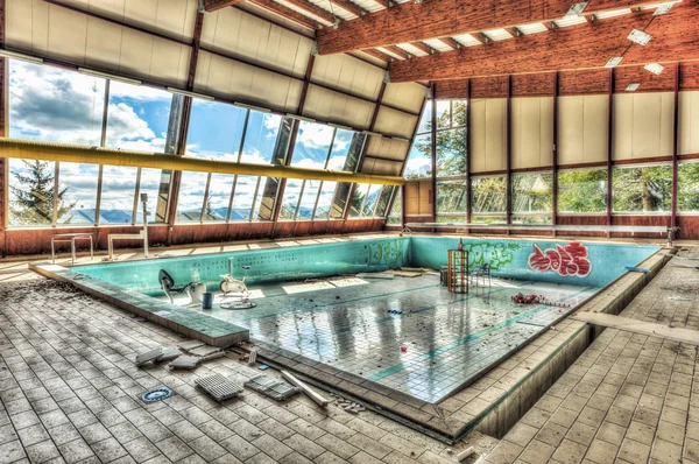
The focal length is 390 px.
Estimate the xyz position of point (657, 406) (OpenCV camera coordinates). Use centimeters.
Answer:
(188, 106, 238)

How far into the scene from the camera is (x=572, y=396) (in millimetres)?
2521

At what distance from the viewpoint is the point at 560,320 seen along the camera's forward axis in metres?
4.05

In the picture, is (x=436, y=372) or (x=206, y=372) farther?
(x=436, y=372)

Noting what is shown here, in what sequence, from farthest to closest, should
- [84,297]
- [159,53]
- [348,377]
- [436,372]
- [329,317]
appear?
[159,53] > [329,317] > [84,297] > [436,372] > [348,377]

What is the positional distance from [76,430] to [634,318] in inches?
198

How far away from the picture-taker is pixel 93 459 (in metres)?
1.87

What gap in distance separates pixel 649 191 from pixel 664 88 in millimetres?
2753

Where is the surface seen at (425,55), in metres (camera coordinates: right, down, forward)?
(2.37, -5.49, 12.13)

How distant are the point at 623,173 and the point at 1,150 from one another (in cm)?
1447

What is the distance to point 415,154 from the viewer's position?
1515cm

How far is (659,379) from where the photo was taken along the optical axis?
276 cm

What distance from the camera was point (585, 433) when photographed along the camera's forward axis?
2.10 meters

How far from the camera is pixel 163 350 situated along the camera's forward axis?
3.27 meters

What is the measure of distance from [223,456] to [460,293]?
789cm

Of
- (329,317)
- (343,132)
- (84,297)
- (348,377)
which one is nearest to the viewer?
(348,377)

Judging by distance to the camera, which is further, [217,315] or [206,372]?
[217,315]

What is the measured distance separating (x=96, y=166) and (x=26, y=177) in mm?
1218

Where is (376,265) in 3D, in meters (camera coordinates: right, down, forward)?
(0.90, 1.09, 12.84)

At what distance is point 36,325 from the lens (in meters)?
4.00

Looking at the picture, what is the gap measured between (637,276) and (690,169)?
21.7 feet

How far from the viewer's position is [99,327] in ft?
13.1

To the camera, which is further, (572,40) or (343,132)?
(343,132)
